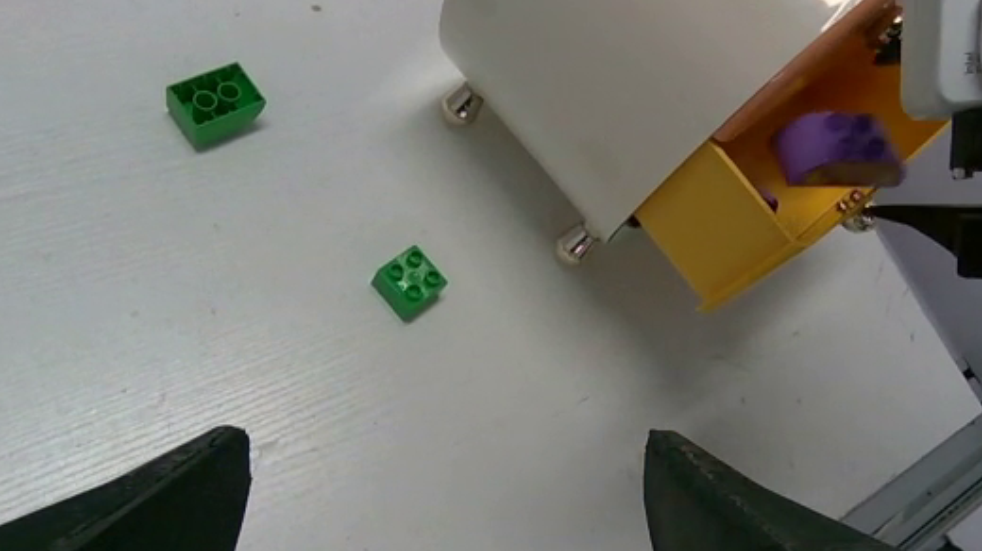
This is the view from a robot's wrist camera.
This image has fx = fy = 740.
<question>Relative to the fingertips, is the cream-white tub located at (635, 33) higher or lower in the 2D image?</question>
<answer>higher</answer>
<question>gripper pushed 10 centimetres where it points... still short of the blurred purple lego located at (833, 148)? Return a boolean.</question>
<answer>true</answer>
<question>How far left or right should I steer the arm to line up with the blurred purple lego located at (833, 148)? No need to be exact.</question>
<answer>right by 18 centimetres</answer>
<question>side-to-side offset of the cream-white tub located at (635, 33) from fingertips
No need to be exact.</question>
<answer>right by 8 centimetres</answer>
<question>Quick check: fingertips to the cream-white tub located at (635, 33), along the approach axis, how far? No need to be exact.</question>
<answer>27 centimetres</answer>
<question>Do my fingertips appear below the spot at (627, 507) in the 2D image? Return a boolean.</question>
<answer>false</answer>
